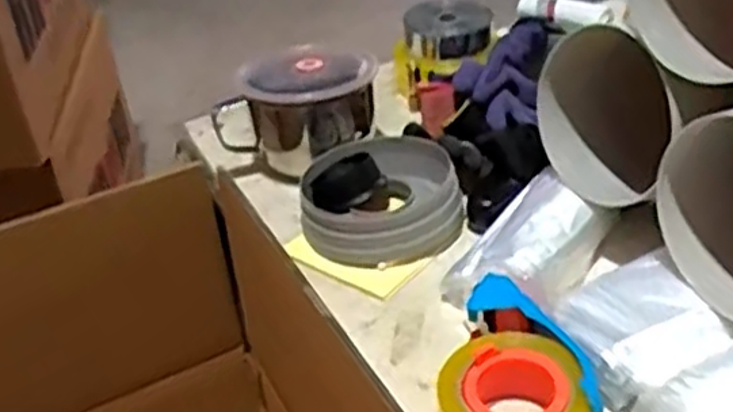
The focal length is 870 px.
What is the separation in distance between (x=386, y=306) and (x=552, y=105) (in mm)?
232

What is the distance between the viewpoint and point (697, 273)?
640 mm

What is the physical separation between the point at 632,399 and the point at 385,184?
0.313 m

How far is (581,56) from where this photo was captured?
2.449ft

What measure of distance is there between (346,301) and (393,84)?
1.154ft

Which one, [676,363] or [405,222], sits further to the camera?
[405,222]

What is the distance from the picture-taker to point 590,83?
2.492ft

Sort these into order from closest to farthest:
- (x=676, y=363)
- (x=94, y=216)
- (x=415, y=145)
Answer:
(x=676, y=363)
(x=94, y=216)
(x=415, y=145)

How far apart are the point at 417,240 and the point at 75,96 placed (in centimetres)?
71.2

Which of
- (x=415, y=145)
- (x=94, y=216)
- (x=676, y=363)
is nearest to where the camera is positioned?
(x=676, y=363)

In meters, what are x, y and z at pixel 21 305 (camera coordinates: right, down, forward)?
(-0.307, 0.089, 0.780)

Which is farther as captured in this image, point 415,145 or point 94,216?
point 415,145

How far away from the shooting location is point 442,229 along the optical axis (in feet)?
2.597

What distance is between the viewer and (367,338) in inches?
27.90

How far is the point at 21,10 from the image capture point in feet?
3.548

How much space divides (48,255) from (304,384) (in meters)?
0.273

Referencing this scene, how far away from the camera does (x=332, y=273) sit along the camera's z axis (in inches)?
32.84

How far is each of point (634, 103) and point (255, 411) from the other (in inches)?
21.58

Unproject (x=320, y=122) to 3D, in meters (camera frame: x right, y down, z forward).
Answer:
(-0.046, -0.083, 0.868)

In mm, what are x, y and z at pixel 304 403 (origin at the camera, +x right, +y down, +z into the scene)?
(-47, 149, 658)

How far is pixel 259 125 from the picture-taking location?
34.04 inches

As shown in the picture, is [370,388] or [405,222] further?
[405,222]

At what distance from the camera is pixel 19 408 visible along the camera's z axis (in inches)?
33.87
